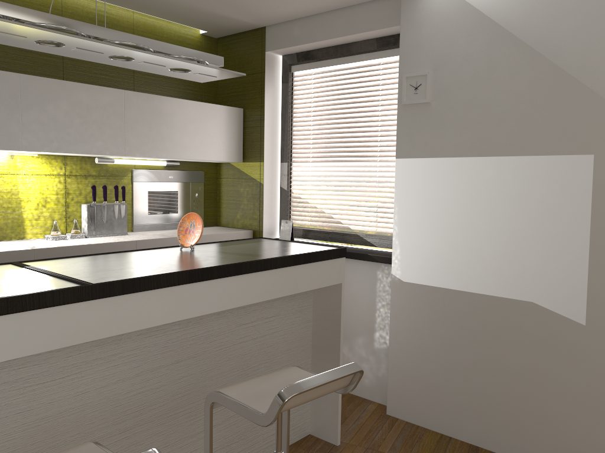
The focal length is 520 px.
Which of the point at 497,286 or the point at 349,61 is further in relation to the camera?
the point at 349,61

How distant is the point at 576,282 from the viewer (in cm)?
261

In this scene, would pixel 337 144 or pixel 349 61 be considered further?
pixel 337 144

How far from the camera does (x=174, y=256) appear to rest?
245 centimetres

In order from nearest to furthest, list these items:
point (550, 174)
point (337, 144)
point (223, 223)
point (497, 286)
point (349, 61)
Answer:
point (550, 174) → point (497, 286) → point (349, 61) → point (223, 223) → point (337, 144)

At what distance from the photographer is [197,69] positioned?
92.9 inches

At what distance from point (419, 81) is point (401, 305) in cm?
136

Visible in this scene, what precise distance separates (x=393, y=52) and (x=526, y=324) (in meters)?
1.94

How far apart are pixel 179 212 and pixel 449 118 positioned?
88.6 inches

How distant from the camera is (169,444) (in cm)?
232

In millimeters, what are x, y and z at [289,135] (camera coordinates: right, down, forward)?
(-106, -721, 4164)

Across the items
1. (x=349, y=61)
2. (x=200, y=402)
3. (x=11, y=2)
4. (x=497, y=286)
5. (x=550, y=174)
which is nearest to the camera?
(x=200, y=402)

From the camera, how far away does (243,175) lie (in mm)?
4288

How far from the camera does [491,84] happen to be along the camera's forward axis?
2.83 m

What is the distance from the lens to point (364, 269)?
357 centimetres

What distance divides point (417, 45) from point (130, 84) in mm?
2060

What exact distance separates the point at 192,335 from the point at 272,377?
0.53 m

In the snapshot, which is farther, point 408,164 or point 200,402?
point 408,164

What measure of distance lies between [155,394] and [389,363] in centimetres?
162

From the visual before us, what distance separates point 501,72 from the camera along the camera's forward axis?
279 centimetres

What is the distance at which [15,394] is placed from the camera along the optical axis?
181 centimetres

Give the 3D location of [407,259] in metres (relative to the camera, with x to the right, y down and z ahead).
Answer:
(0.65, 0.21, 3.22)

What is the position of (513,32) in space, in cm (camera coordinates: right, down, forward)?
(111, -102, 274)
